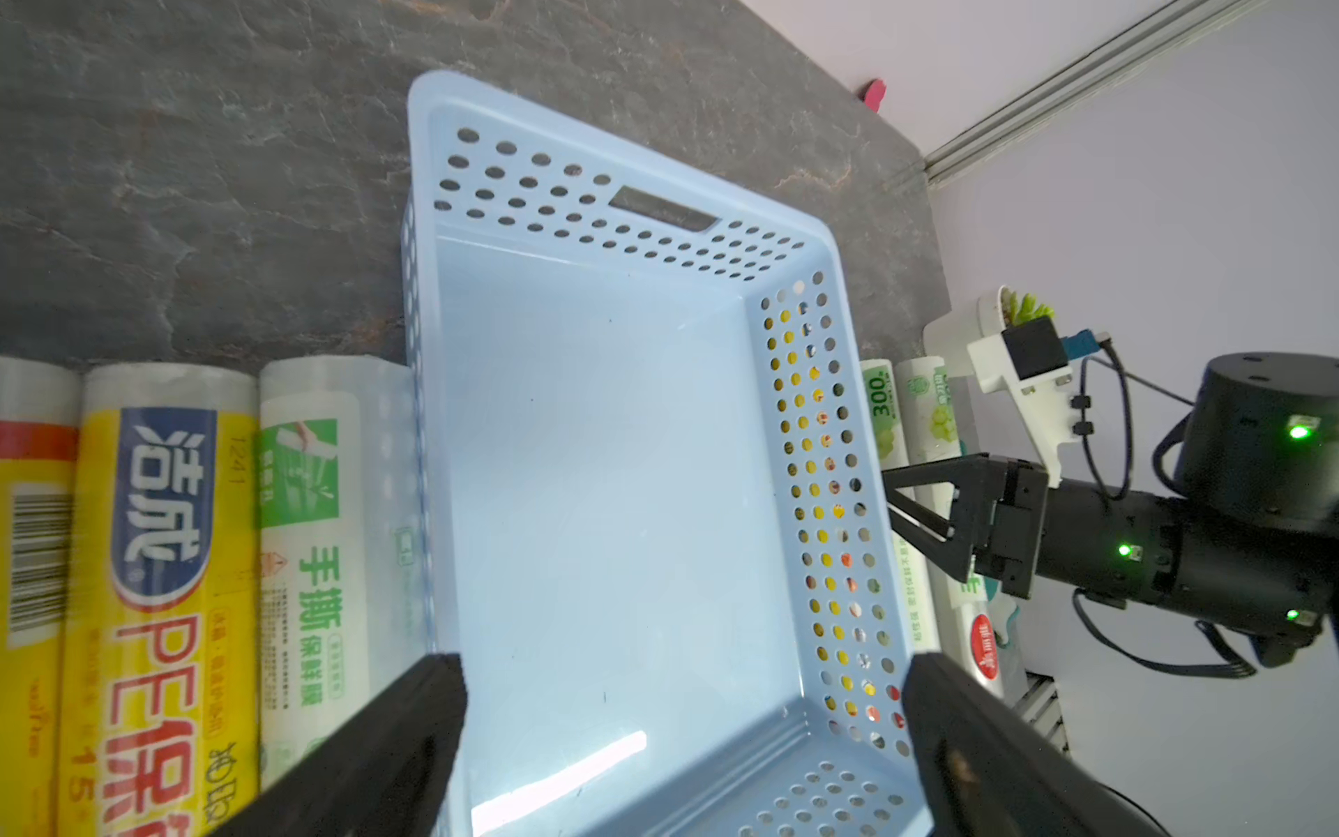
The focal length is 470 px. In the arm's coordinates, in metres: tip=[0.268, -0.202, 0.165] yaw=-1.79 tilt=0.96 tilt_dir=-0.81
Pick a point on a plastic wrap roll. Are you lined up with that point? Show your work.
Plastic wrap roll: pixel (341, 503)
Spot straight below the gripper: (460, 613)
Gap right in the picture ~ -0.054 m
Gap up in the picture ~ 0.038 m
Picture right, in the arm's axes = (cos(yaw), sin(yaw)) = (cos(-1.79), sin(-1.79)) = (-0.217, -0.976)
Picture up, in the arm's axes = (-sin(yaw), cos(yaw)) = (0.976, -0.217)
Move = gap right * picture right + gap up * picture up = -0.054 * (-0.217, -0.976) + 0.038 * (0.976, -0.217) = (0.049, 0.044) m
New position = tip + move = (0.268, -0.202) + (0.049, 0.044) = (0.317, -0.158) m
Length of the move = sqrt(0.049**2 + 0.044**2) = 0.066 m
Lined up (within 0.02 m)? 0.066 >= 0.02, so no
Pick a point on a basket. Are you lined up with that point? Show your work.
Basket: pixel (667, 594)
Spot straight below the gripper: (460, 613)
Gap right in the picture ~ 0.115 m
Gap up in the picture ~ 0.002 m
Picture right, in the arm's axes = (cos(yaw), sin(yaw)) = (cos(-1.79), sin(-1.79)) = (-0.217, -0.976)
Picture up, in the arm's axes = (-sin(yaw), cos(yaw)) = (0.976, -0.217)
Move = gap right * picture right + gap up * picture up = 0.115 * (-0.217, -0.976) + 0.002 * (0.976, -0.217) = (-0.023, -0.113) m
New position = tip + move = (0.268, -0.202) + (-0.023, -0.113) = (0.245, -0.315) m
Length of the move = sqrt((-0.023)**2 + (-0.113)**2) = 0.115 m
Lined up (within 0.02 m)? 0.115 >= 0.02, so no
